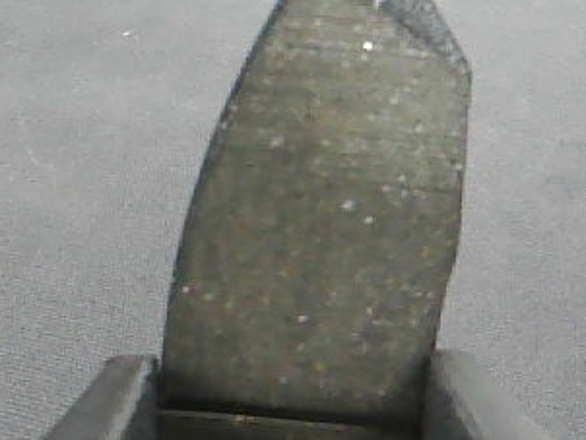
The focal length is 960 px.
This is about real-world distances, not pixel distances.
Distance between point <453, 121> and point <414, 427> please
Tell me briefly.
About 3.8 centimeters.
Distance between point <237, 287> and point <325, 111> please
Tell me briefly.
About 2.4 centimeters.
Distance between point <249, 33> and point <290, 121> please
Tell me briefly.
About 56.5 centimeters.
